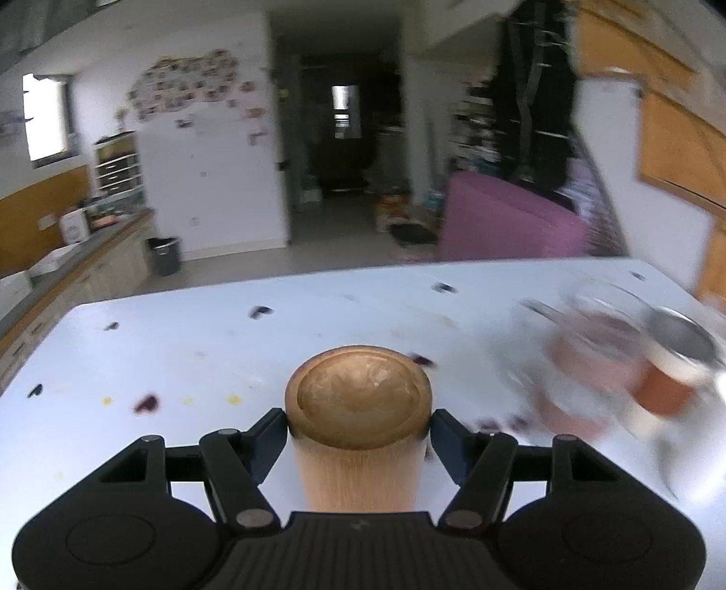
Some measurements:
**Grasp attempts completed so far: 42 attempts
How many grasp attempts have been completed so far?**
A total of 42 grasp attempts have been completed so far.

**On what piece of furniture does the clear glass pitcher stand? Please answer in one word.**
Table

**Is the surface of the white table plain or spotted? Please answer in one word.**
Spotted

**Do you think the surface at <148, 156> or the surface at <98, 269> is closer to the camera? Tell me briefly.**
The surface at <98, 269> is nearer.

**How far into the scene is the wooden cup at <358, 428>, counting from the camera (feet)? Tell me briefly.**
Somewhere near 0.4 feet.

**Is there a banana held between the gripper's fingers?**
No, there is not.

